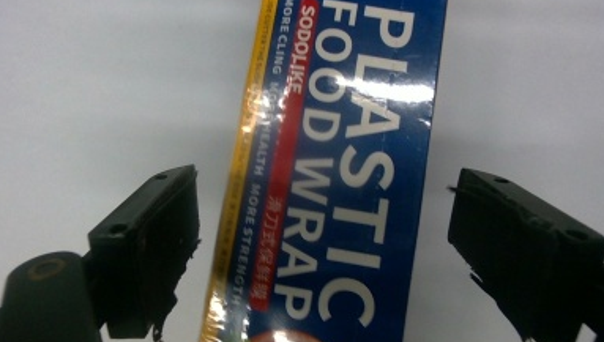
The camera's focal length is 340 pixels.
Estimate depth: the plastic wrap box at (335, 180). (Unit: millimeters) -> 92 millimeters.
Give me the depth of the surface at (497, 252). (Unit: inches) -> 3.1 inches.
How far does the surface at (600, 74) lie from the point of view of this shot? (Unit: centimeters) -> 14.5 centimeters.
